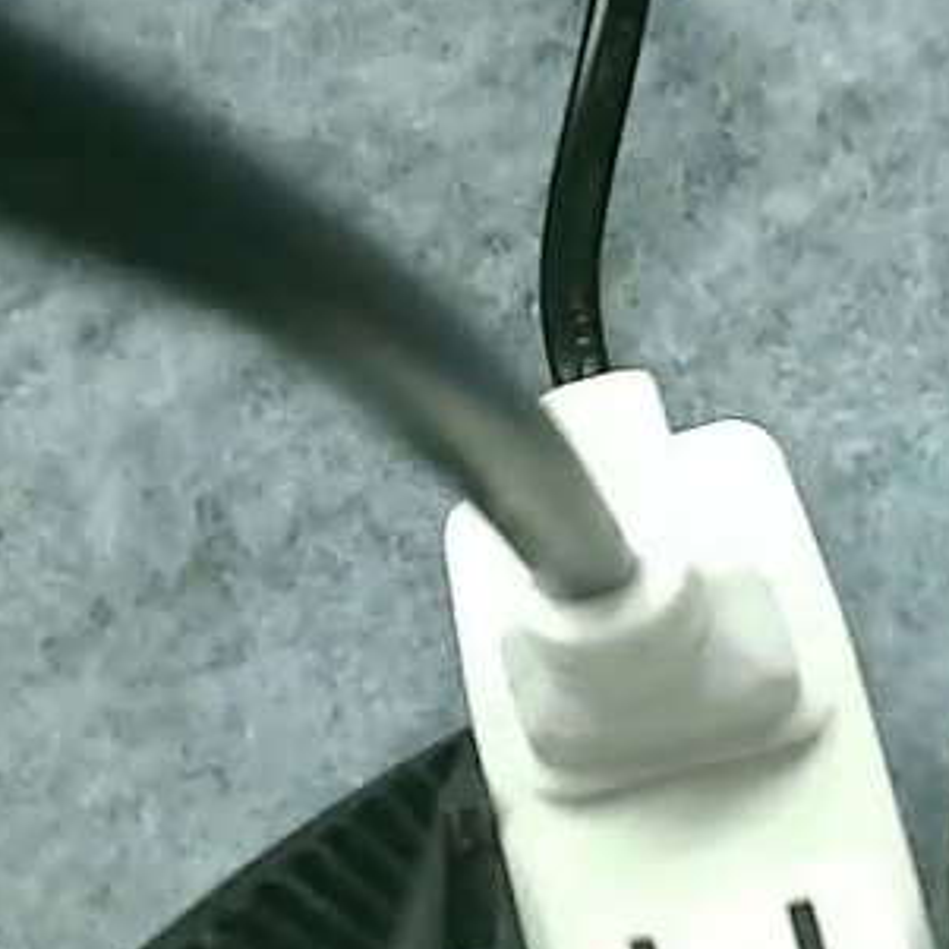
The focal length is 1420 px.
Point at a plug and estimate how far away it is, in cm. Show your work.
Position in the image: (717, 900)
Edge pixels: (489, 781), (863, 687)
Apparent size = √((863 - 489)² + (781 - 687)²) = 386 px
Real size ≈ 2.8 cm
Depth = focal length · real size / apparent size = 1420 · 2.8 / 386 = 10.3 cm
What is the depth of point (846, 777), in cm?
10.2
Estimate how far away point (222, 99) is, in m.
0.127
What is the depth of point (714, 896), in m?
0.102
